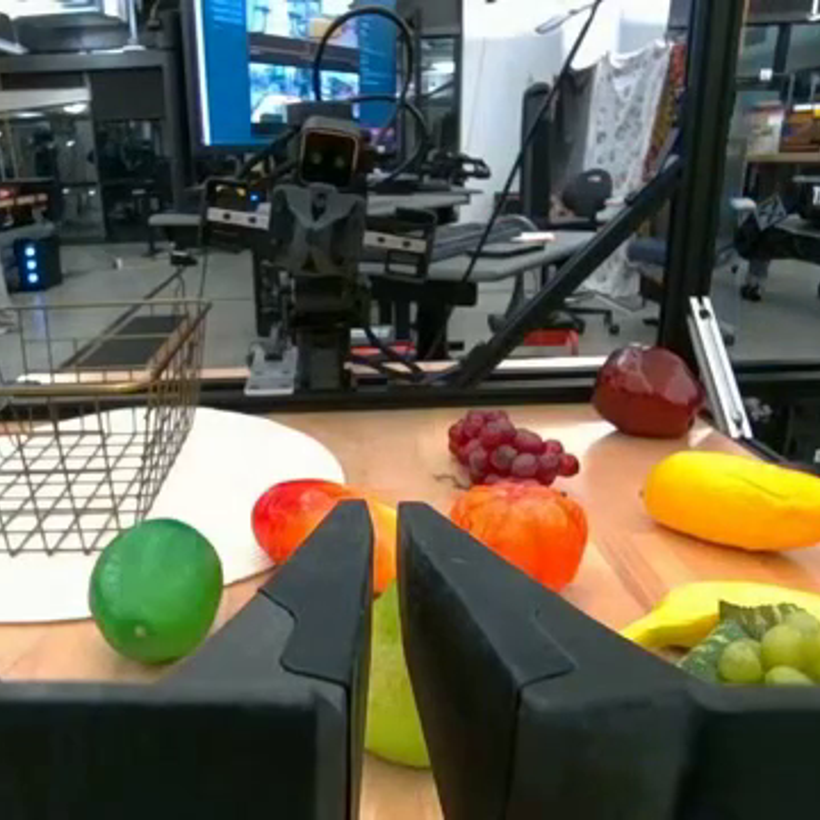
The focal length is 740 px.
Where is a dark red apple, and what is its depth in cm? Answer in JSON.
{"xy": [648, 390], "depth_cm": 64.2}
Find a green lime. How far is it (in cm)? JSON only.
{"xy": [156, 588], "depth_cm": 35.4}
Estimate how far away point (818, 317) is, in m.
4.45
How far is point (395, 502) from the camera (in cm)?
55.1
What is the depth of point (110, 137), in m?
5.37
